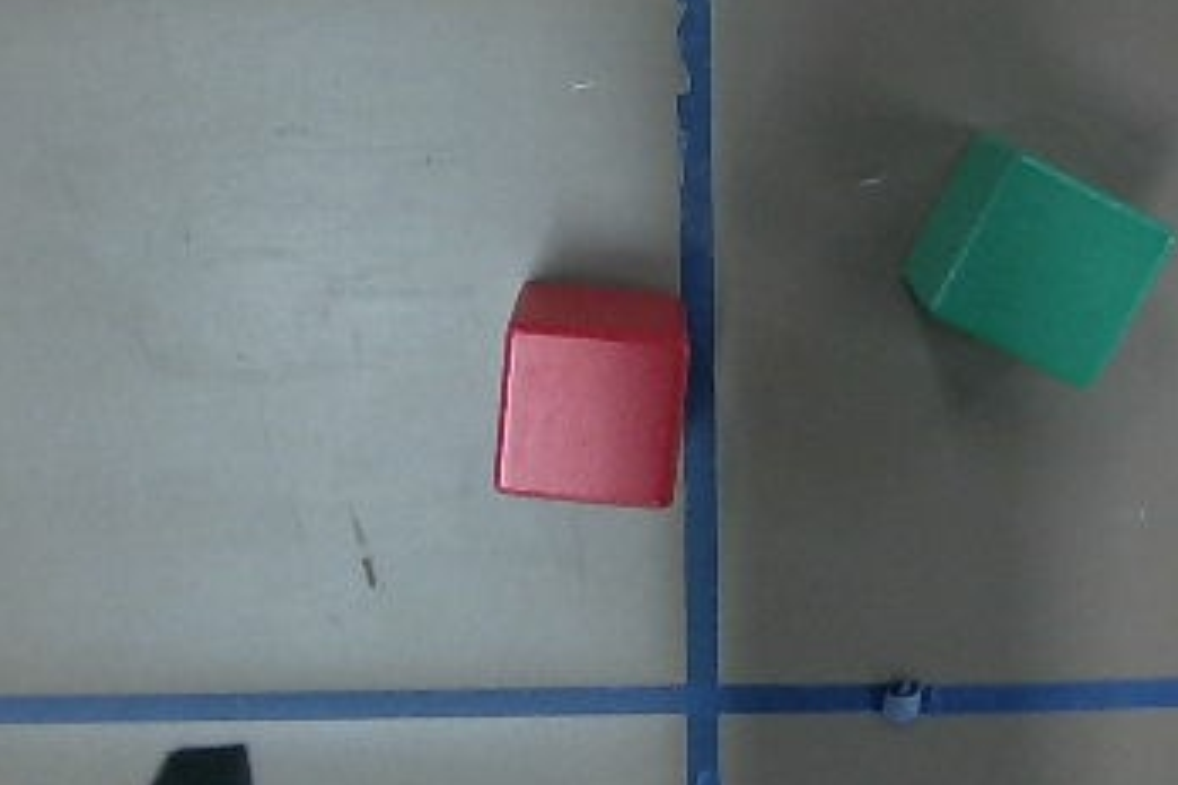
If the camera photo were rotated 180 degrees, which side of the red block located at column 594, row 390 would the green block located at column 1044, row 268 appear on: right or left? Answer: left
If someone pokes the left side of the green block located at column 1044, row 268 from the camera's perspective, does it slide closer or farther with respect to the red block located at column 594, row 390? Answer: farther
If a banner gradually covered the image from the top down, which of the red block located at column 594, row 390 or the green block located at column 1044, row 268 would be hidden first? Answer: the green block
